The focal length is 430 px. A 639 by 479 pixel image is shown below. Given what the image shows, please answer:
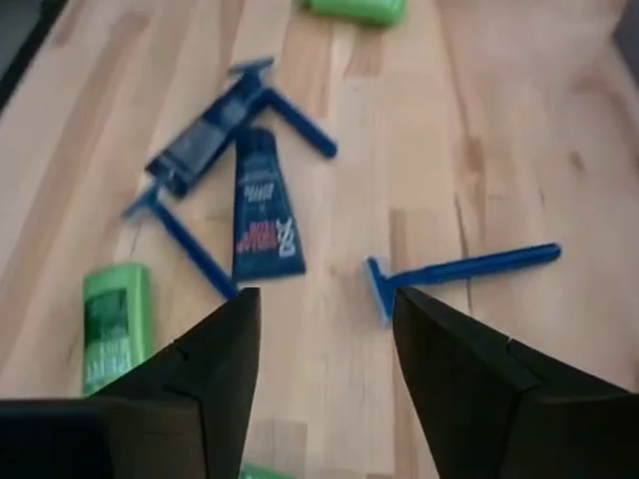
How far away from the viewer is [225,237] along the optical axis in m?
0.28

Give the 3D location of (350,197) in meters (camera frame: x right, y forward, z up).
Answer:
(0.020, 0.293, 0.028)

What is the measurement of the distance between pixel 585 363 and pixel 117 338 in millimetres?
246

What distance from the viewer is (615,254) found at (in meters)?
0.27

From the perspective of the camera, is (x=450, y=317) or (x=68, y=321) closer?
(x=450, y=317)

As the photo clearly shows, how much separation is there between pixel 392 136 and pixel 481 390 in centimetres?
27.0

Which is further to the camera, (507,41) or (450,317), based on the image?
(507,41)

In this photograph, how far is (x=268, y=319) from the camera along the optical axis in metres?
0.25

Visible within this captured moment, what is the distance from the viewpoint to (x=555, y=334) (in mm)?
243

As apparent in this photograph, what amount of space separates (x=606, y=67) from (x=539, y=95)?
64mm

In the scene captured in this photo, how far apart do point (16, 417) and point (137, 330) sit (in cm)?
21.0

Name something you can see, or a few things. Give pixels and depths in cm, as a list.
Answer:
- tube (265, 214): 27.4 cm
- single razor (455, 270): 25.9 cm

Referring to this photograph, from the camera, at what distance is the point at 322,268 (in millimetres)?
268

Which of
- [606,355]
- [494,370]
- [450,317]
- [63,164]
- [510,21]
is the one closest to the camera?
[494,370]

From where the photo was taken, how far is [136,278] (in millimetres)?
242

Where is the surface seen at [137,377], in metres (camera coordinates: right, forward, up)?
(-0.027, 0.062, -0.020)

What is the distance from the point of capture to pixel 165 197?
0.977ft

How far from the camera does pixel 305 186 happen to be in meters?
0.30
